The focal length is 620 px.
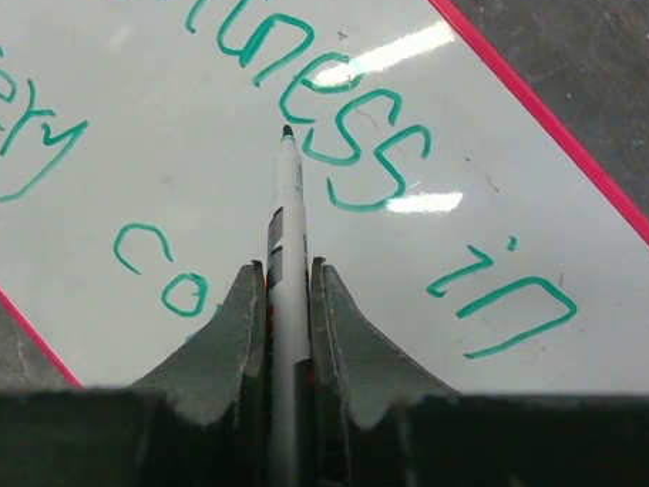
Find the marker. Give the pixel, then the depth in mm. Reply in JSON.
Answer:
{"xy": [285, 200], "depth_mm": 157}

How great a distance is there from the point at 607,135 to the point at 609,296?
28.5cm

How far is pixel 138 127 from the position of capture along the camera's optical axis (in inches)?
11.63

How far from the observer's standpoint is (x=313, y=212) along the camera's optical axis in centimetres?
28.0

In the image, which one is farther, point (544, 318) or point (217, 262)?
point (217, 262)

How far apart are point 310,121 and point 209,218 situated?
73mm

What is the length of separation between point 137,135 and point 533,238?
189 millimetres

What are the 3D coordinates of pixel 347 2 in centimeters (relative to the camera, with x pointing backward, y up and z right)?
(-24.4, 9.8, 0.9)

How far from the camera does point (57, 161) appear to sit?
31.8 cm

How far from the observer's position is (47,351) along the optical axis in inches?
14.38

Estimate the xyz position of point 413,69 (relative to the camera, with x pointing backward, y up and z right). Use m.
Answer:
(-0.245, 0.070, 0.036)

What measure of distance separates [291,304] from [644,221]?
0.597 ft

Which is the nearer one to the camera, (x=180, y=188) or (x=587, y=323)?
(x=587, y=323)

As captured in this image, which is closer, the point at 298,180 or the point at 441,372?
the point at 298,180

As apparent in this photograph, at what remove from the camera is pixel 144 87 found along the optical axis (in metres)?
0.287

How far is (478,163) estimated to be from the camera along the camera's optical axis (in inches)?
9.82

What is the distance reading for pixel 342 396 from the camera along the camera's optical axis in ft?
0.233

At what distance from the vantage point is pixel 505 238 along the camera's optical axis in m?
0.256
